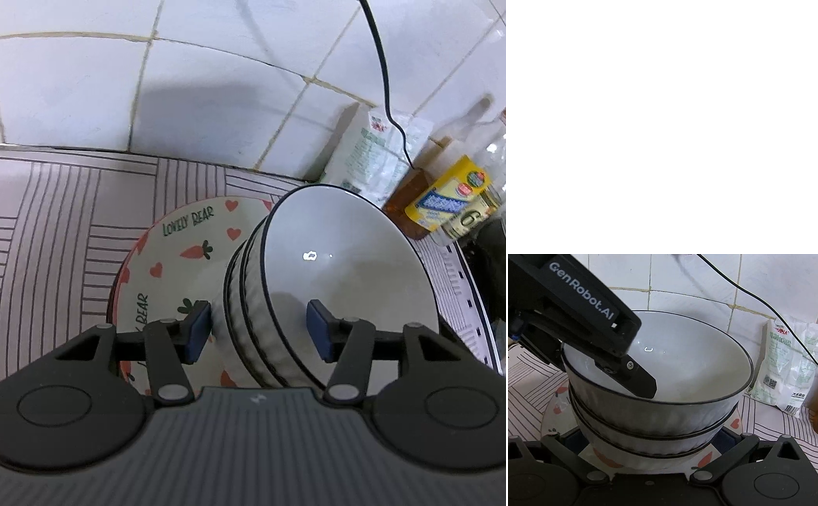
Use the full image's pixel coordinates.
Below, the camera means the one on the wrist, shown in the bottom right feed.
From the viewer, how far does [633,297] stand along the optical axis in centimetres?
31.1

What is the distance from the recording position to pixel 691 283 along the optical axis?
25.9cm

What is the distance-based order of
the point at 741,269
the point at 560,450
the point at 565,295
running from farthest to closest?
the point at 741,269
the point at 560,450
the point at 565,295

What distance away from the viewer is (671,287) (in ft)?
0.90

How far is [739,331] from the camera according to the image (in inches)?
10.58

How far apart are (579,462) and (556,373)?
262mm

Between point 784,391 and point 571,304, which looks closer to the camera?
point 571,304

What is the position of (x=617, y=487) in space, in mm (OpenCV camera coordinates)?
(-14, 35, 50)

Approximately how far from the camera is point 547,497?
0.04 metres

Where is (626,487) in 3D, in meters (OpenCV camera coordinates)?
(-0.011, 0.035, 0.050)

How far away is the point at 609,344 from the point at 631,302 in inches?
11.51

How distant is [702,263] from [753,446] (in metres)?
0.27

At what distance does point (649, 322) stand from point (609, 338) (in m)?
0.09

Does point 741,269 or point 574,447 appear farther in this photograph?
point 741,269

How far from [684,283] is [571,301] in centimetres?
26.3

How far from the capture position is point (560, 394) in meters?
0.17

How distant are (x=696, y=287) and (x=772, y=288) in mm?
122

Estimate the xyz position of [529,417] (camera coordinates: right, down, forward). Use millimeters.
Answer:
(-175, 49, 186)

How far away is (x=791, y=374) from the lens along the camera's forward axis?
20.9 centimetres

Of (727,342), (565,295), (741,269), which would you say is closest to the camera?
(565,295)

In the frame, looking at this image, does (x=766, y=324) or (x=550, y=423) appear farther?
(x=766, y=324)

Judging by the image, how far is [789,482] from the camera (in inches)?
1.75

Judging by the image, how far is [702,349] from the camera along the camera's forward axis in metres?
0.14
